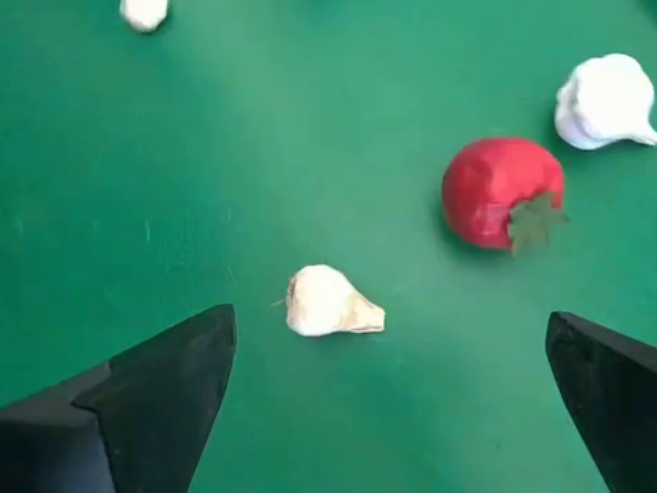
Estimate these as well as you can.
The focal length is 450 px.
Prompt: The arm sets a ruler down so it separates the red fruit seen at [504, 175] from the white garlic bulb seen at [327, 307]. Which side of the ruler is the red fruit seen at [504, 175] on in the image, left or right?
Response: Right.

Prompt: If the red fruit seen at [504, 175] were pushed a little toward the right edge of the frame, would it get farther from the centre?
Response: Yes.

